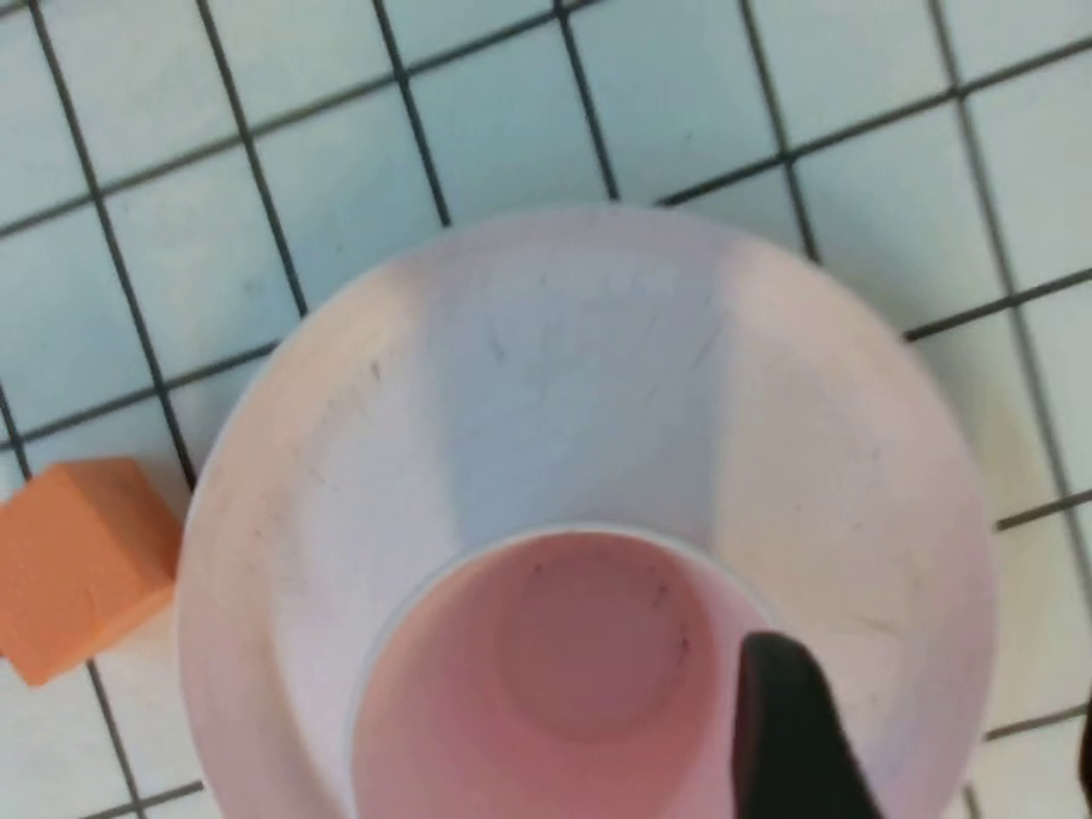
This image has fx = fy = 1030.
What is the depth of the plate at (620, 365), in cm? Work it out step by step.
Actual size ≈ 21.0 cm
Edges: (191, 512), (985, 512)
Size in pixels = 985 − 191 = 794 px
Distance from the camera = focal length × actual size / size in pixels = 1030 × 21.0 / 794 = 27.2 cm
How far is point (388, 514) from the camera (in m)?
0.290
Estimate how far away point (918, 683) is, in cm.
27.5
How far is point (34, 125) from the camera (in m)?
0.307
